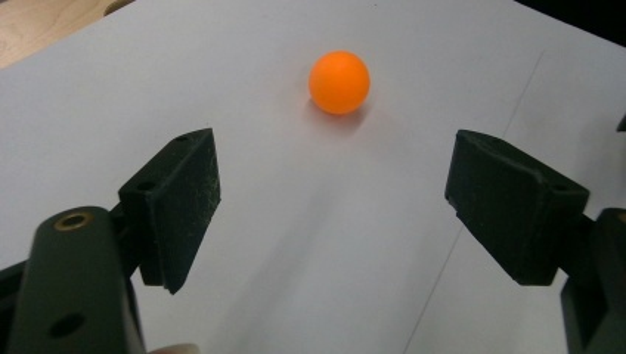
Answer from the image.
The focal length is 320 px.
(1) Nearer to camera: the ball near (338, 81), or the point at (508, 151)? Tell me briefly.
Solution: The point at (508, 151), it seems.
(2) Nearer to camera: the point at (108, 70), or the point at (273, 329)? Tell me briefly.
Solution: The point at (273, 329), it seems.
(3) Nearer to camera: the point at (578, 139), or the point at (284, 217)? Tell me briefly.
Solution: The point at (284, 217), it seems.
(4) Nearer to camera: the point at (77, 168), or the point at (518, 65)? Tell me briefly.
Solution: The point at (77, 168), it seems.
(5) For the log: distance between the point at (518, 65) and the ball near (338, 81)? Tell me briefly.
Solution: About 18.8cm, straight-line.
